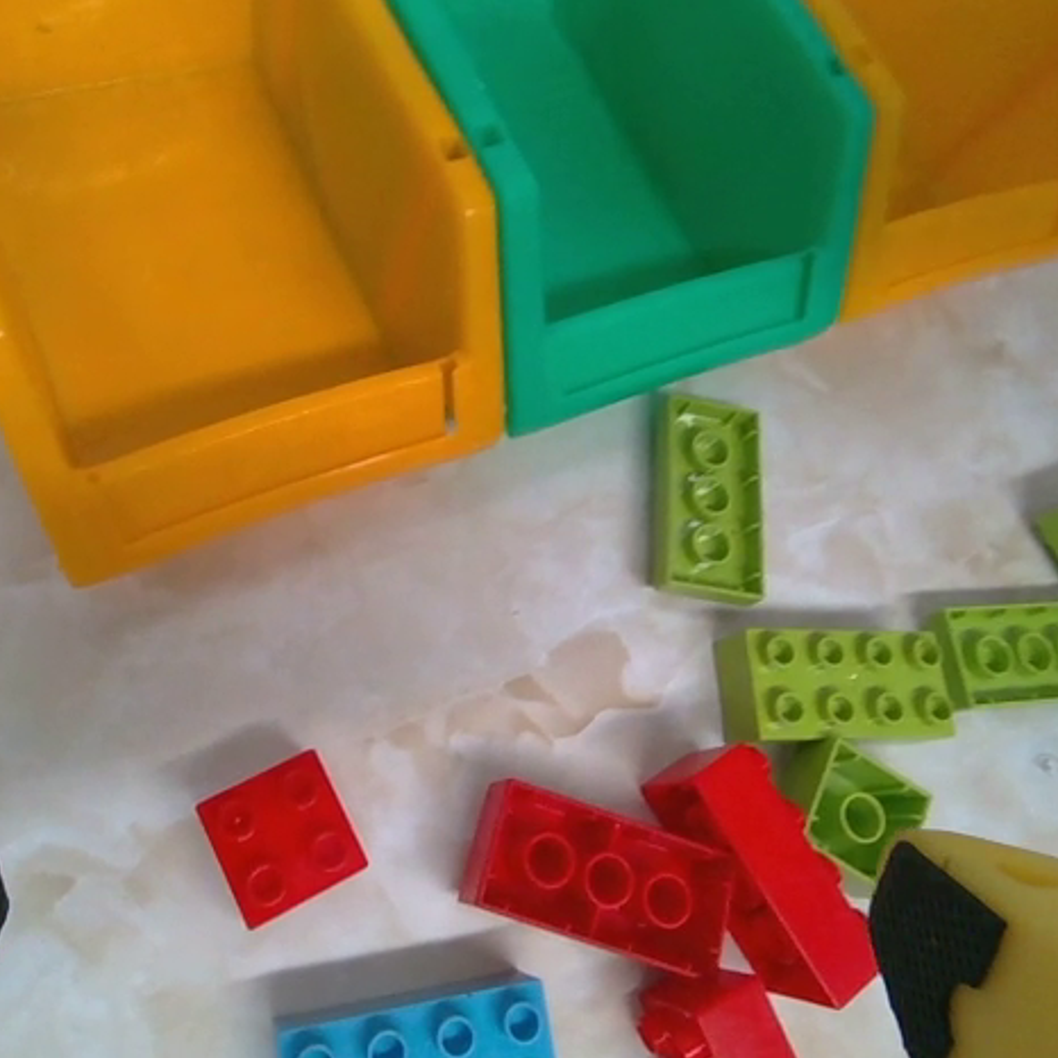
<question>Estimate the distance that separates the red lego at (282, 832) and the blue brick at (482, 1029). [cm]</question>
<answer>approx. 6.5 cm</answer>
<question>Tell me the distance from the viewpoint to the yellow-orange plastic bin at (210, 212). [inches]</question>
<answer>approx. 11.1 in</answer>
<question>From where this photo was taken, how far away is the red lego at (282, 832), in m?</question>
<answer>approx. 0.212 m</answer>
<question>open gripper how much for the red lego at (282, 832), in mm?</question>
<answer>approx. 31 mm</answer>
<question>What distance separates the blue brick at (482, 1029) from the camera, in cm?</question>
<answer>approx. 20.7 cm</answer>
